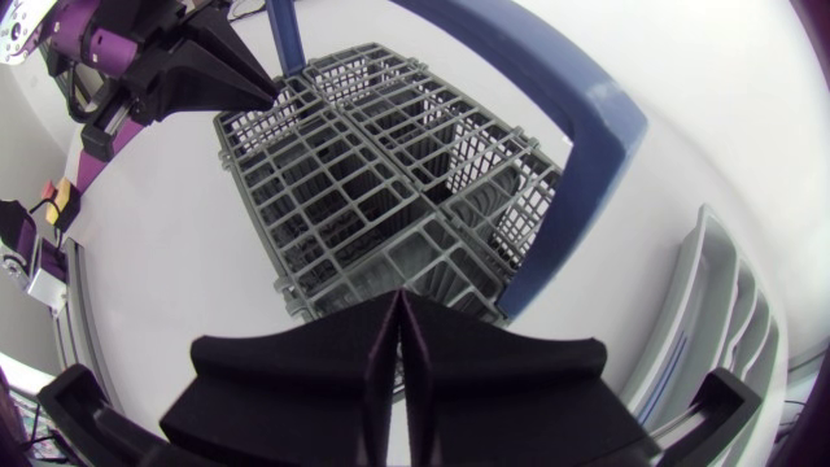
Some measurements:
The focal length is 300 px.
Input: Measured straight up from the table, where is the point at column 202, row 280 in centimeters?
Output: 0.0
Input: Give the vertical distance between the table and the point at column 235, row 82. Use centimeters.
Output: 15.2
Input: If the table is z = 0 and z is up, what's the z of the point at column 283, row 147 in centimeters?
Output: 11.2
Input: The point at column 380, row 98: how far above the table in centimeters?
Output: 11.6
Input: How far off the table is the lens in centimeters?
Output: 23.3
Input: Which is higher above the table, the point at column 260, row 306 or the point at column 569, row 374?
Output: point at column 569, row 374
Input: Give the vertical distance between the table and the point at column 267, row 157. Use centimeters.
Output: 11.3
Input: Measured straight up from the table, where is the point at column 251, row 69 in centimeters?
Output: 14.7
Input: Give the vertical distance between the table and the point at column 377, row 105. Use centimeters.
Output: 11.3
